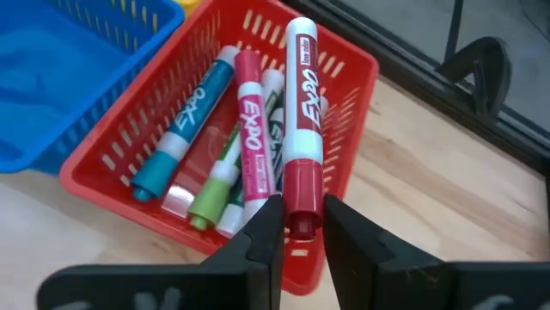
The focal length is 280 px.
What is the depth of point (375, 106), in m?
0.250
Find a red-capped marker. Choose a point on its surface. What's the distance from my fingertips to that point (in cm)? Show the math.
Where the fingertips would meet: at (303, 204), depth ≈ 10.9 cm
Red-capped marker: at (300, 120), depth ≈ 11.6 cm
Ahead = object depth - fingertip depth = 11.6 - 10.9 = 0.7 cm
Right of the fingertips ≈ -0.1 cm
Down from the fingertips ≈ -3.3 cm
Total distance = sqrt(ahead^2 + right^2 + down^2) = sqrt(0.7^2 + (-0.1)^2 + (-3.3)^2) = 3.4 cm
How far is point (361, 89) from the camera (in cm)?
18.2
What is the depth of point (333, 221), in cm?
8.6
